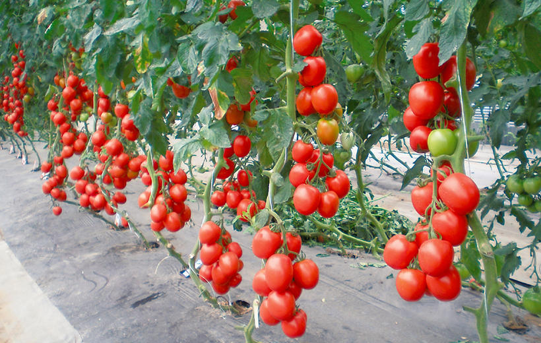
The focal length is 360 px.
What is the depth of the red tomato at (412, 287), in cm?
51.7
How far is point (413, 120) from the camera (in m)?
0.58
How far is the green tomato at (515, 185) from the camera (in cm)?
131.2
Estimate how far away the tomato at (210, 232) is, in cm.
92.7
